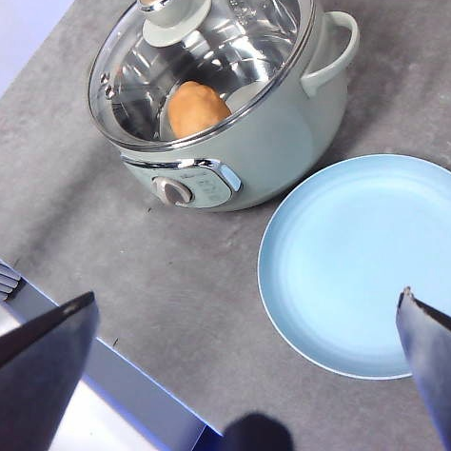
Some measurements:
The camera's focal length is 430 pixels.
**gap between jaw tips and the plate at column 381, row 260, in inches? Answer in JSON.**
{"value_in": 10.9}

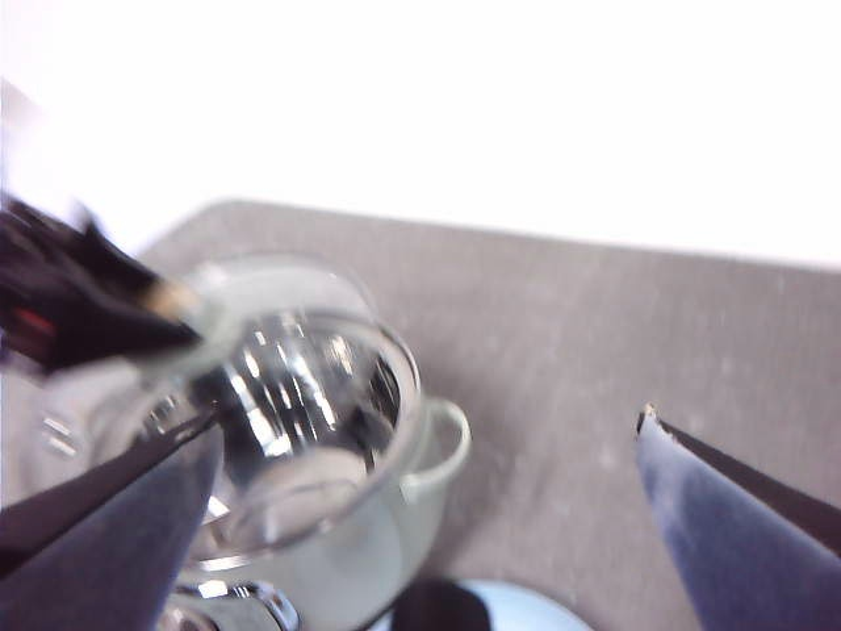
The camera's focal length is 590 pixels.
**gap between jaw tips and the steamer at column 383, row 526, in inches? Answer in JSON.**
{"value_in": 10.9}

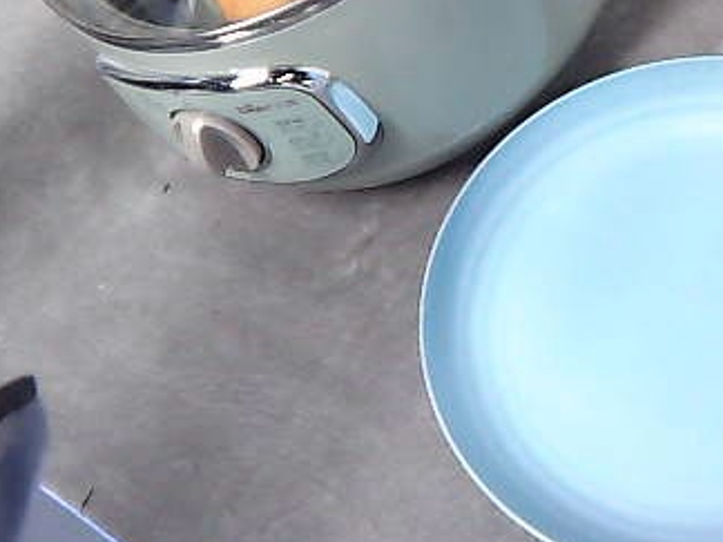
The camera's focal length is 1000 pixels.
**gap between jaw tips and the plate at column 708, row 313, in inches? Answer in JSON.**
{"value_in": 10.8}

